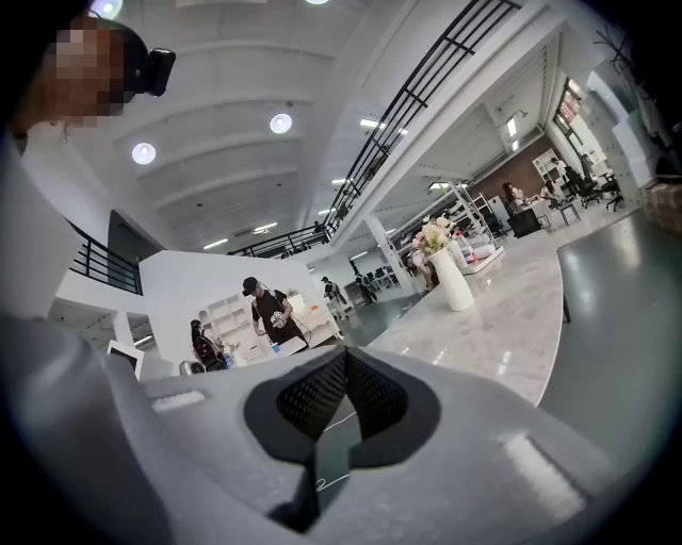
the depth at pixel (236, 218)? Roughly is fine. It's about 257 in away.
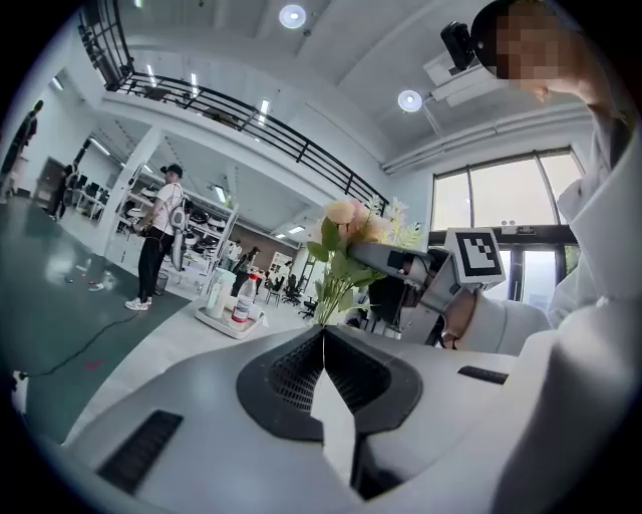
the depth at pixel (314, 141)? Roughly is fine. It's about 125 in away.
